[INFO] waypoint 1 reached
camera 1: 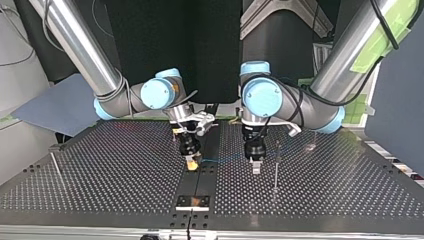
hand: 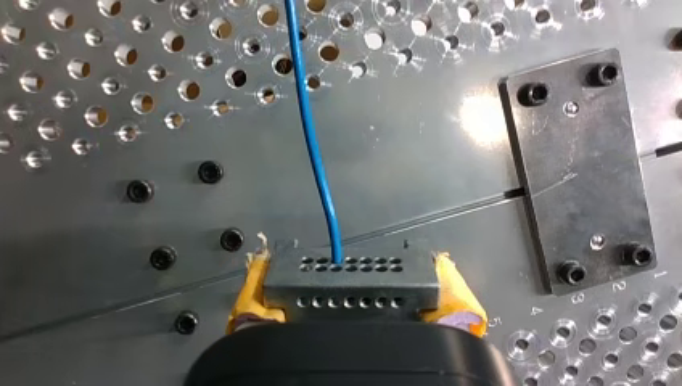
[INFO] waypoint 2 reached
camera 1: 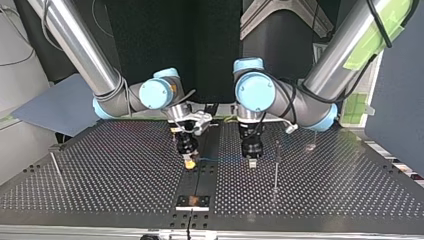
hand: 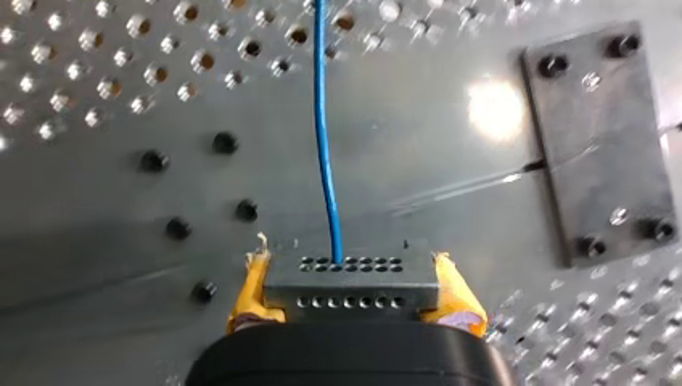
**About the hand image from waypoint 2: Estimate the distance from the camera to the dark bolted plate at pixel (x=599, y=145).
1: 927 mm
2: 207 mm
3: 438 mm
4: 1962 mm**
2

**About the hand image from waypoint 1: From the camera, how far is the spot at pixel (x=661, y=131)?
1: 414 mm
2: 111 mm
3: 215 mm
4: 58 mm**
3

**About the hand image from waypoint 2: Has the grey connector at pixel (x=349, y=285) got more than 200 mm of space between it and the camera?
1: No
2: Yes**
1

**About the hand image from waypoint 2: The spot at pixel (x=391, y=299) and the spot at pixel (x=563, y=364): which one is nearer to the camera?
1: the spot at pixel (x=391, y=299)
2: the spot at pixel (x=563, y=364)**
1

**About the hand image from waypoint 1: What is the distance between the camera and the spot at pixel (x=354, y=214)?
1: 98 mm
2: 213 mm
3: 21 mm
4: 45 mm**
2

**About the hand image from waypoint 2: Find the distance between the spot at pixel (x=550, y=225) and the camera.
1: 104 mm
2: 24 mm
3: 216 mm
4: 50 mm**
3

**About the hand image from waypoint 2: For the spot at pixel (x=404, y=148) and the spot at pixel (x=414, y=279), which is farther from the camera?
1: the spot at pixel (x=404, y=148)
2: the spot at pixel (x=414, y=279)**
1

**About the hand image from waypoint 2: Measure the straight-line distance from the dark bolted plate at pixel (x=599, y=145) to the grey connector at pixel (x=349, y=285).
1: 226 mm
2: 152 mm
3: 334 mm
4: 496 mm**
2

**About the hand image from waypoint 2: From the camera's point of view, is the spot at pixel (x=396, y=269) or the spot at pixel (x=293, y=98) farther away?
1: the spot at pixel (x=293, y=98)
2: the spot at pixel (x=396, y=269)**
1

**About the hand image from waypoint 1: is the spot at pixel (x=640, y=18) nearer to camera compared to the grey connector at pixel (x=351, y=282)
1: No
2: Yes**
1

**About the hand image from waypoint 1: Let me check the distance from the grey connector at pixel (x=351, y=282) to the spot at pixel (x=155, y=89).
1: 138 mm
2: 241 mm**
1

